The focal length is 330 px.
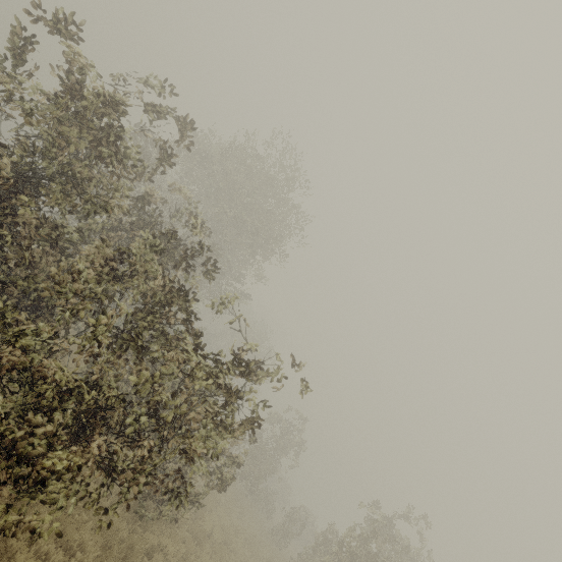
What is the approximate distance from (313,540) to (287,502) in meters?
7.20

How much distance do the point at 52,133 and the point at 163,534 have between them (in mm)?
12130

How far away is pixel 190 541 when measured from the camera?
11.6 metres

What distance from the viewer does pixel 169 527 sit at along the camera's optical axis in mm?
11946

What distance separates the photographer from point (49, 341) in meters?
4.93

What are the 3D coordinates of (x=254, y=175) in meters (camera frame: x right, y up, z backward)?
(-1.80, 7.06, -21.52)

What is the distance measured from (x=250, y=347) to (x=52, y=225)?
5.06m

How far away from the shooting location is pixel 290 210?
2122 centimetres

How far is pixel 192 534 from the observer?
42.5 ft

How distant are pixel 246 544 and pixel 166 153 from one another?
65.3 ft

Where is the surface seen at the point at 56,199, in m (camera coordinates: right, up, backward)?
(-5.02, 1.85, -7.36)

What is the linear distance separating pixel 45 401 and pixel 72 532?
395cm

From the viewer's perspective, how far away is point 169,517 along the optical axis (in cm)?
1013

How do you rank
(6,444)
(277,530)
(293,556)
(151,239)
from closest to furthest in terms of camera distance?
1. (6,444)
2. (151,239)
3. (277,530)
4. (293,556)

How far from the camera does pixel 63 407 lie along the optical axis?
5.43 meters

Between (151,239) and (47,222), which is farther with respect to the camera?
(47,222)

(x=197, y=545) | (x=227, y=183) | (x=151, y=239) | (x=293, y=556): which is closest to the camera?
(x=151, y=239)

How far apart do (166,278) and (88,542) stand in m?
6.18

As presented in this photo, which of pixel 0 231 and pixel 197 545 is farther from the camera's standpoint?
pixel 197 545

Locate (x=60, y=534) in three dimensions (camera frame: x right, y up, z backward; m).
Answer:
(-2.91, -3.33, -4.49)

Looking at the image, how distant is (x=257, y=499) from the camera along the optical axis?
89.2 ft

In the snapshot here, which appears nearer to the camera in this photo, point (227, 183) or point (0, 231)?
point (0, 231)

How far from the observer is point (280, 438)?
85.8 ft
